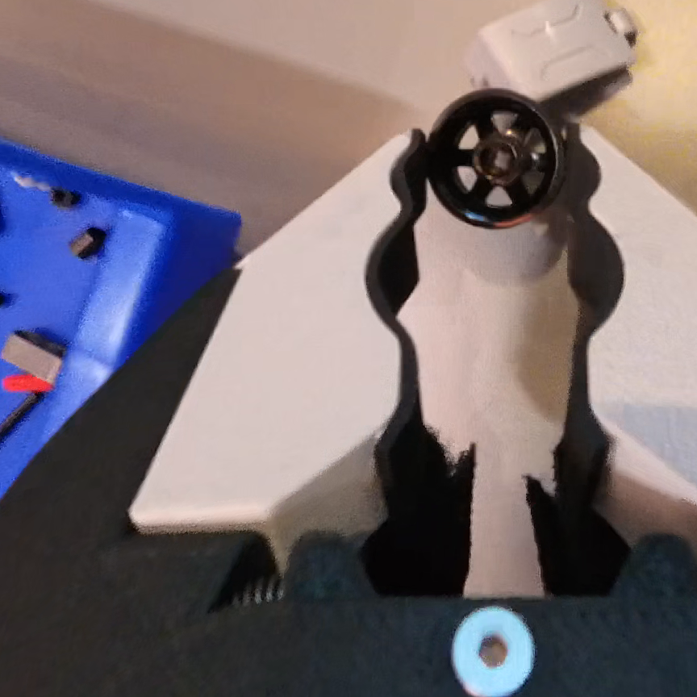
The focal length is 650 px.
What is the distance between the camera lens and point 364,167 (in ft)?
0.38

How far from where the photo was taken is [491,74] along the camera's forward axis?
0.15 m

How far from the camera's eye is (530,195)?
0.446 ft

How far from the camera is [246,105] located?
0.652 ft

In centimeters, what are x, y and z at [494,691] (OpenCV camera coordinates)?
(1.2, 2.4, 5.3)

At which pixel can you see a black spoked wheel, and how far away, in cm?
[492,160], 13.4 cm

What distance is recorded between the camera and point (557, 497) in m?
0.17

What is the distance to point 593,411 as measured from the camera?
0.07 m

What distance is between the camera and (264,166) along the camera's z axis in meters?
0.20

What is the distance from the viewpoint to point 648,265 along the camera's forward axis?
85 millimetres

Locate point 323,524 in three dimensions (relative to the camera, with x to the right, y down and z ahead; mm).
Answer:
(-1, 17, 74)
